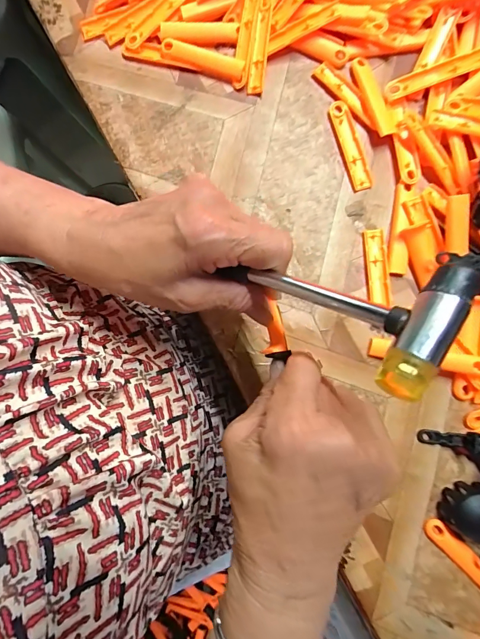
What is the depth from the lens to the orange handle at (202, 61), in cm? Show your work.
Edges: (160, 46), (243, 74)
Actual span parallel to the image plane ≈ 7.6 cm
Apparent span = sqrt((243 - 160)^2 + (74 - 46)^2) = 88 px
Focal length ≈ 350 px
Depth = focal length * actual span / apparent span = 350 * 7.6 / 88 = 30.2 cm
